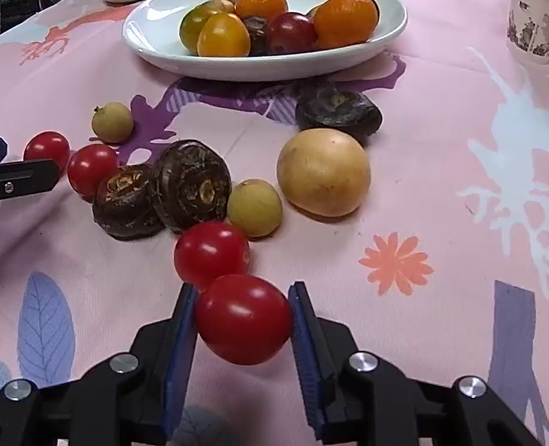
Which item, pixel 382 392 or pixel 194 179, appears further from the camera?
pixel 194 179

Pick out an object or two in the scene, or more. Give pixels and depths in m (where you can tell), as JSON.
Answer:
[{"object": "paper cup", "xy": [539, 15]}, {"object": "red cherry tomato", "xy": [244, 319], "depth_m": 0.104}, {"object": "large yellow fruit", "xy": [323, 173], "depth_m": 0.160}]

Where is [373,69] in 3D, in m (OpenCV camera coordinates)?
(0.079, -0.117, 0.260)

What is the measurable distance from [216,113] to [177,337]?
0.563ft

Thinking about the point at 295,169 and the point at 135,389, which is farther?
the point at 295,169

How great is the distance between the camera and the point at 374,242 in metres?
0.166

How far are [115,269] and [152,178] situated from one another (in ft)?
0.160

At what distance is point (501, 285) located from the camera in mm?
145

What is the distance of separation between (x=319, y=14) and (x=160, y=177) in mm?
159

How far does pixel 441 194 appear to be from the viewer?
7.13 inches

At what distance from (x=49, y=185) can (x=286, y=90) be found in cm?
16.7

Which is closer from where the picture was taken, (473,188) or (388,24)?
(473,188)

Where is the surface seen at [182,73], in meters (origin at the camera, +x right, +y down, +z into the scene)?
(-0.064, -0.105, 0.238)

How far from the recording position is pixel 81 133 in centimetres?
22.9

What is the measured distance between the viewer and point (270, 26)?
231 millimetres

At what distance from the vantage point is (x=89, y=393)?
63mm

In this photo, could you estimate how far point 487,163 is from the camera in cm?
19.2

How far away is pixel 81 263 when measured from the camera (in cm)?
16.5
